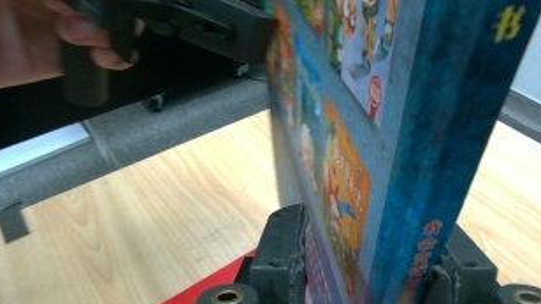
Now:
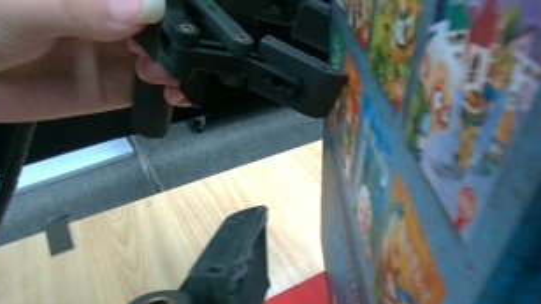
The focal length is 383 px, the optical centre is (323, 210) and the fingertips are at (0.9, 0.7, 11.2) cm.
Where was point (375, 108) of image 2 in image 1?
[303, 42]
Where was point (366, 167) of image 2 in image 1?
[303, 105]
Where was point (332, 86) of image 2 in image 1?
[264, 30]
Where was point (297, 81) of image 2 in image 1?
[229, 27]
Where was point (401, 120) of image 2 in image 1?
[323, 42]
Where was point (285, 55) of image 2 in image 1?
[214, 0]
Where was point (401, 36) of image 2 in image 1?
out of view
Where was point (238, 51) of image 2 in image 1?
[162, 3]
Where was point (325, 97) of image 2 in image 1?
[257, 41]
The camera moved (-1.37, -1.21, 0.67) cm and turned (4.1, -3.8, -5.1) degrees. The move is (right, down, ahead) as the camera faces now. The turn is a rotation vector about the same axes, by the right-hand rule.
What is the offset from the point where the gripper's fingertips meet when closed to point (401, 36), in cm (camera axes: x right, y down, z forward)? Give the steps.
Match in image 1: out of view, so can't triangulate
Depth ≈ 10.2 cm
Right of the camera = (x − centre x) × depth ÷ focal length = (401 − 323) × 10.2 ÷ 383 = 2.1 cm
Down from the camera = (y − centre y) × depth ÷ focal length = (36 − 210) × 10.2 ÷ 383 = -4.6 cm
From the fingertips = (right, down, depth) − fingertips = (2.1, -4.6, 10.2) − (0.9, 0.7, 11.2) = (1.2, -5.3, -1.0) cm
Is that point where the fingertips would close? no
